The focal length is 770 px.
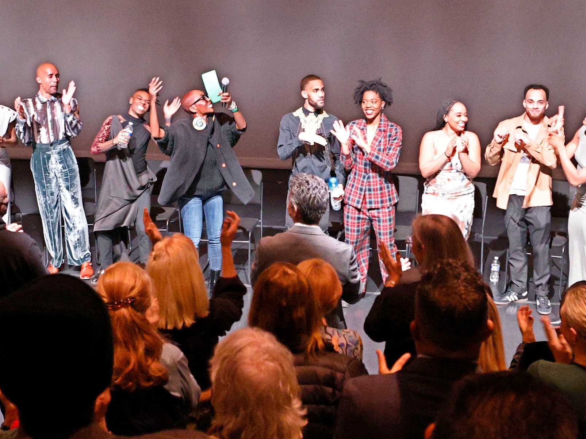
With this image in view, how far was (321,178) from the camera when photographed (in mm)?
5999

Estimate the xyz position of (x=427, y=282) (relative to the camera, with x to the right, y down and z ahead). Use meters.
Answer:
(0.35, 0.16, 2.03)

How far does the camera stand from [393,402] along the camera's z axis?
1923 mm

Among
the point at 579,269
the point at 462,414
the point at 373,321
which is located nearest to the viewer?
the point at 462,414

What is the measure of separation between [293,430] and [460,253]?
5.39 feet

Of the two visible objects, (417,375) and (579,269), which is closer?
(417,375)

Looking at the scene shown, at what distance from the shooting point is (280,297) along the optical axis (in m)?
2.33

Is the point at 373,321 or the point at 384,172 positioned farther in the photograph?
the point at 384,172

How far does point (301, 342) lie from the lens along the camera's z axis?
235 cm

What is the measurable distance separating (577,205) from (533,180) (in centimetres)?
34

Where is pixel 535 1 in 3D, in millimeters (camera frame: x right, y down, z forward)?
(2213, -2000, 7243)

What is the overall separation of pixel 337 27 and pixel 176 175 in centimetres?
269

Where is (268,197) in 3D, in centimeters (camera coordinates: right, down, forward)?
(-26, -24, 807)

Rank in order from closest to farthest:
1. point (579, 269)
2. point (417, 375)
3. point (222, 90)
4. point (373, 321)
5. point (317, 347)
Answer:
1. point (417, 375)
2. point (317, 347)
3. point (373, 321)
4. point (579, 269)
5. point (222, 90)

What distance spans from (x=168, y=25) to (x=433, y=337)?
6.45 m

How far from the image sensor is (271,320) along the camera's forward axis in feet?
7.67

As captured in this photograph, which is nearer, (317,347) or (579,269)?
(317,347)

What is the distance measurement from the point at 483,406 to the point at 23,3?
7.86m

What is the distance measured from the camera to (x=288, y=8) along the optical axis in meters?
7.60

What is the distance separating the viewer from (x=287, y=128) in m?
6.07

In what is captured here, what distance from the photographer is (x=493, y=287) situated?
622 centimetres

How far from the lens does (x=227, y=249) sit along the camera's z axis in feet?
10.4

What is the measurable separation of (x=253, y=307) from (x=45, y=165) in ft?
13.7
